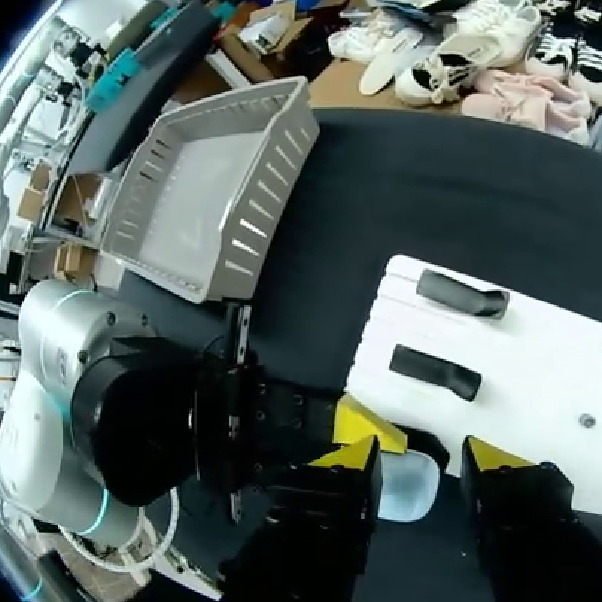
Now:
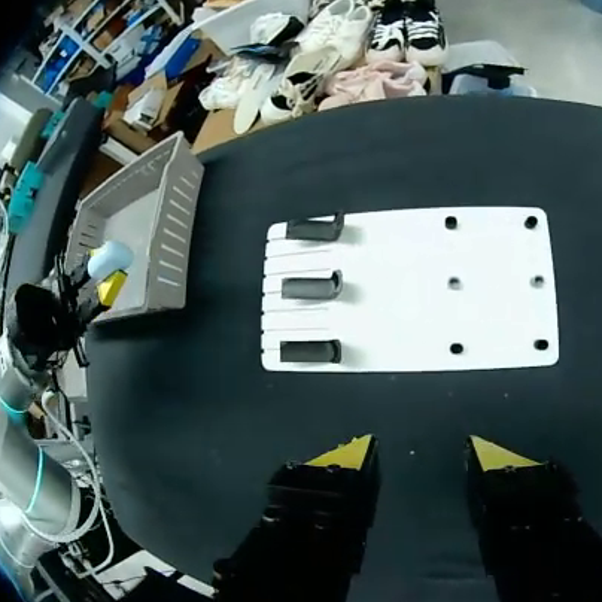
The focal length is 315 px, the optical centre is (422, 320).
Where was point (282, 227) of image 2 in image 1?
[414, 267]
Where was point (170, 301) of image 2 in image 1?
[236, 291]
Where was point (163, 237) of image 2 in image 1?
[246, 210]
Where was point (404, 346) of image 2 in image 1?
hidden
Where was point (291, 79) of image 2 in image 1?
[442, 58]
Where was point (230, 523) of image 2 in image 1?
[233, 531]
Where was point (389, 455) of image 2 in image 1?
[440, 551]
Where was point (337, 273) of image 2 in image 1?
[476, 379]
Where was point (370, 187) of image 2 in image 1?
[534, 259]
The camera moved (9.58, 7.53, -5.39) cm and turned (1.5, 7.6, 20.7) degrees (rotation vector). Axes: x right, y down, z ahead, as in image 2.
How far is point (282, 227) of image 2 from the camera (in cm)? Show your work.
Match in image 1: (414, 267)
Lens distortion: too large to triangulate
Depth by eye ≈ 31.3 cm
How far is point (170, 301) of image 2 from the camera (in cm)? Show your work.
Match in image 1: (236, 291)
Lens distortion: too large to triangulate
Depth by eye ≈ 29.3 cm
